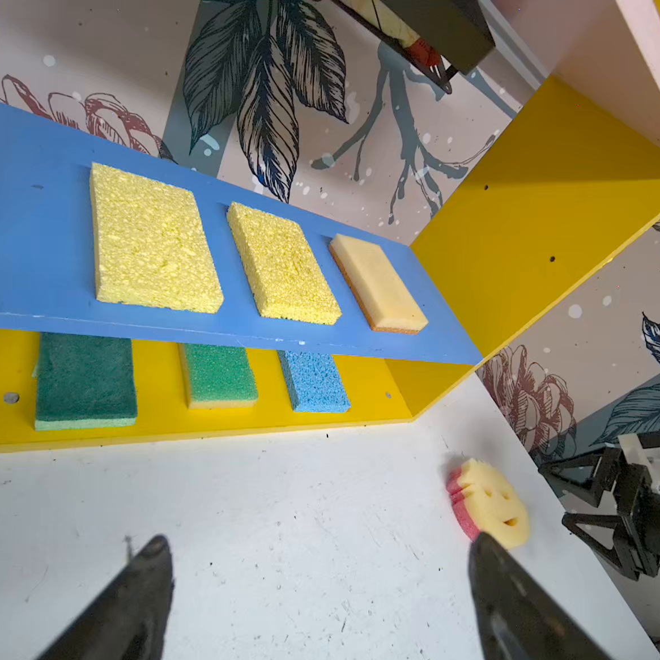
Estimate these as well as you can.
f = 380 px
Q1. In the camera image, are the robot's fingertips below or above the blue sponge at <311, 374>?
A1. Below

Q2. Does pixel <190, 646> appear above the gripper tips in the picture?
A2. No

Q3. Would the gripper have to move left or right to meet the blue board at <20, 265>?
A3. Left

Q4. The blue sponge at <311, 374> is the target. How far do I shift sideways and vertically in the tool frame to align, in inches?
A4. Left 0.3 inches; down 6.5 inches

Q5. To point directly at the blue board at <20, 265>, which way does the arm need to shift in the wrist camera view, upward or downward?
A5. Up

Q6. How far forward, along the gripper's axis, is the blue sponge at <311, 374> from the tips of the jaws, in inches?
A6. 13.1 inches

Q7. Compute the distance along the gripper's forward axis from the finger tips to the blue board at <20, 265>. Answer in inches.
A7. 5.8 inches

